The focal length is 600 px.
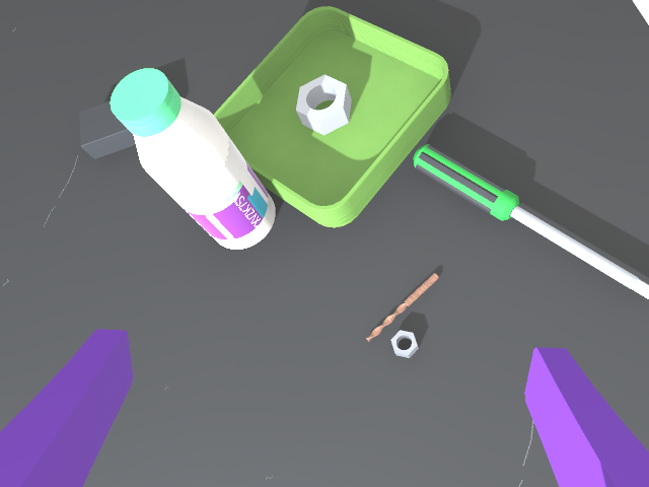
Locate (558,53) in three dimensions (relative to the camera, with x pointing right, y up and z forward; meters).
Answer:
(0.150, 0.122, 0.386)

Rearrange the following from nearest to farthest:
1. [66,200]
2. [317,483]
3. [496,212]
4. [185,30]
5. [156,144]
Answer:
[156,144] < [317,483] < [496,212] < [66,200] < [185,30]

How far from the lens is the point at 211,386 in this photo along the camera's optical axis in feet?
1.160

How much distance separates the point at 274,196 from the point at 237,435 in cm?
15.2

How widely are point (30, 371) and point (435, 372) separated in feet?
0.846

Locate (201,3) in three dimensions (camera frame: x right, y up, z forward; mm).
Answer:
(-100, 196, 491)

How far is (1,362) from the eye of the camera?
0.397 metres

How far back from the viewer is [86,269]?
0.411 m

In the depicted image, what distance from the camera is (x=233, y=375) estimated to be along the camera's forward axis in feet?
1.157

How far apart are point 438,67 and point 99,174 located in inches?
9.96

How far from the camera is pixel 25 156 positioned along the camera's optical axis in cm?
47.0

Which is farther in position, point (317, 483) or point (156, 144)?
point (317, 483)

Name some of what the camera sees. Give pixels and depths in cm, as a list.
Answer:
- block (102, 132): 43.4 cm
- nut (319, 95): 40.8 cm
- tray (349, 149): 39.3 cm
- bottle (194, 159): 30.2 cm
- screwdriver (510, 208): 33.6 cm

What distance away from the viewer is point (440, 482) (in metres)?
0.302

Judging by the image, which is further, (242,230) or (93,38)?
(93,38)

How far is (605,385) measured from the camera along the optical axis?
0.301 m

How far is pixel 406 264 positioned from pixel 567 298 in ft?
0.294

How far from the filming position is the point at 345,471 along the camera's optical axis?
31.5 cm
